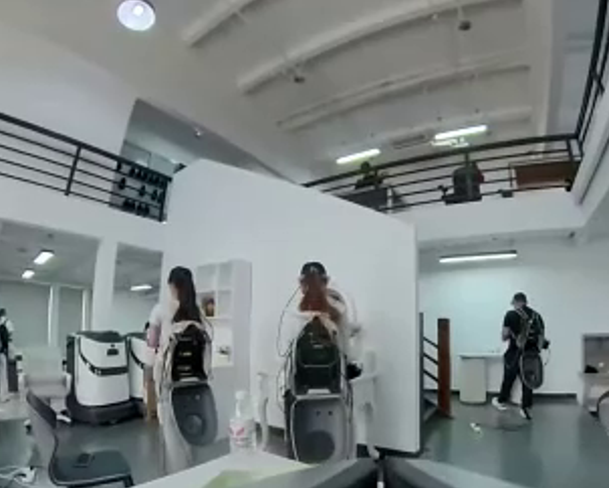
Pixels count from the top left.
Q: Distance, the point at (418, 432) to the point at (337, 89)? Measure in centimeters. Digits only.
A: 674
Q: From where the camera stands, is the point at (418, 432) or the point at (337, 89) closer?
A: point at (418, 432)
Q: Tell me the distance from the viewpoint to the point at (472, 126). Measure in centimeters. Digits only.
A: 610
